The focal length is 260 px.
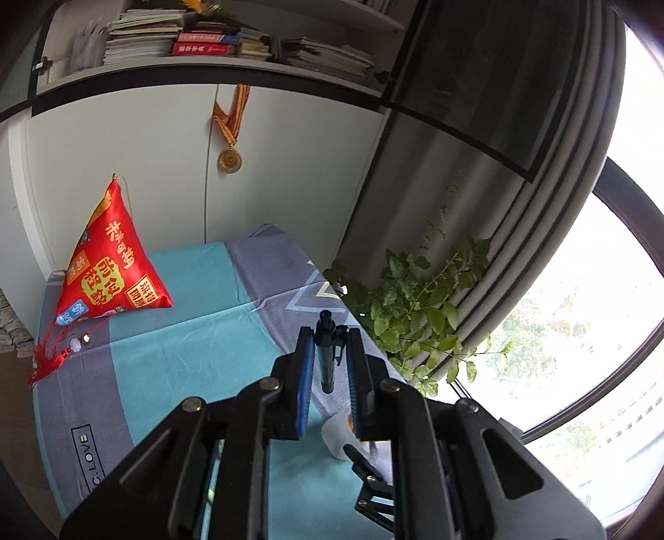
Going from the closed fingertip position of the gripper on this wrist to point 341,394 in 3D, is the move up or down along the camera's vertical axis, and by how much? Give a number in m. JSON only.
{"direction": "down", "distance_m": 0.139}

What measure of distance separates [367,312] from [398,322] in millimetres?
102

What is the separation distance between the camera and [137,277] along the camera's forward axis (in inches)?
10.95

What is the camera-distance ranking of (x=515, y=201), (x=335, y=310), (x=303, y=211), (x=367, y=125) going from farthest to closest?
1. (x=303, y=211)
2. (x=367, y=125)
3. (x=515, y=201)
4. (x=335, y=310)

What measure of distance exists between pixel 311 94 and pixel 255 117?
16.9cm

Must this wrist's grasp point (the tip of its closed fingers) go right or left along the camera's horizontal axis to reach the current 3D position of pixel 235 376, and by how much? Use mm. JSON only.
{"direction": "left", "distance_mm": 132}

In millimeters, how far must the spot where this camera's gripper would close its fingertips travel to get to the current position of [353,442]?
191

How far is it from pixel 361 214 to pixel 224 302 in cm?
72.1

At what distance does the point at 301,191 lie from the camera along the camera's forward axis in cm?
76.2

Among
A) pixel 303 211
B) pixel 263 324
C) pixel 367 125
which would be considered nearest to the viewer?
pixel 263 324

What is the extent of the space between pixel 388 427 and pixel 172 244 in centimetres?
74.8

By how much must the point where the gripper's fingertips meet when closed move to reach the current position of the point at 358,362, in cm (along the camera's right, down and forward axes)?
(1.0, 0.1, -3.5)

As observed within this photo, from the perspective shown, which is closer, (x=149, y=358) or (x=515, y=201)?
(x=149, y=358)

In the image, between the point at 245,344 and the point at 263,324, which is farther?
the point at 263,324

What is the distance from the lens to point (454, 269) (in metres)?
0.674

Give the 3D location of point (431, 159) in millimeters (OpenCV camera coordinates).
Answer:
(303, -346, 693)

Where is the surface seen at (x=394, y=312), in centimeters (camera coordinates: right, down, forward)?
(16.1, 10.8, 65.1)

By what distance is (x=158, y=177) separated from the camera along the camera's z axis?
1.578 feet

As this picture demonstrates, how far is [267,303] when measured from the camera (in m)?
0.412

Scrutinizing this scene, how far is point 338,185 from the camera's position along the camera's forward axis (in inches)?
32.55

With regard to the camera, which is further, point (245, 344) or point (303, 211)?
point (303, 211)

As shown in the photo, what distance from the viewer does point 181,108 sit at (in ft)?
1.317

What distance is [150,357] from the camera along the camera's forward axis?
0.899 ft

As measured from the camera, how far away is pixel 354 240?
1051 millimetres

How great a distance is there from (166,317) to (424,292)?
63.2cm

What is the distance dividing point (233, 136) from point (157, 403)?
22.12 inches

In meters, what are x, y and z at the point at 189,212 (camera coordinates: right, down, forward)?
(-0.388, -0.159, 0.598)
